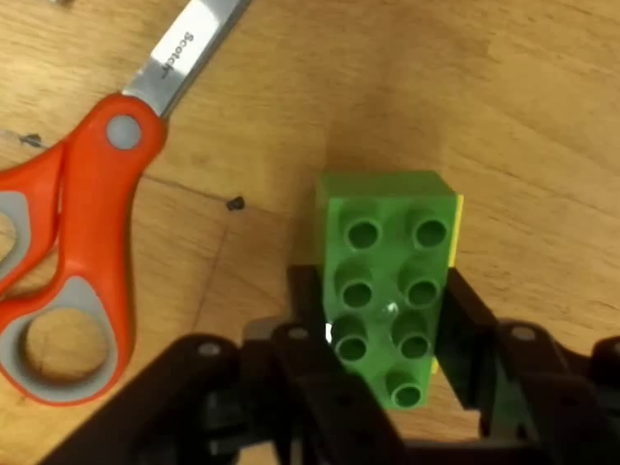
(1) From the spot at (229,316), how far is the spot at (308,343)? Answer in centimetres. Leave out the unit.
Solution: 9.9
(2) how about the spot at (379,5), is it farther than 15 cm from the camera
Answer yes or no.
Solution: Yes
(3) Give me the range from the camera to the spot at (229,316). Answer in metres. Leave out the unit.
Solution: 0.218
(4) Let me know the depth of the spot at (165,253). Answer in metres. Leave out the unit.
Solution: 0.207
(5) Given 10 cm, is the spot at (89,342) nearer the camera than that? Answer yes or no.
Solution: No
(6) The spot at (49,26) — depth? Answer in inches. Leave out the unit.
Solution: 7.1
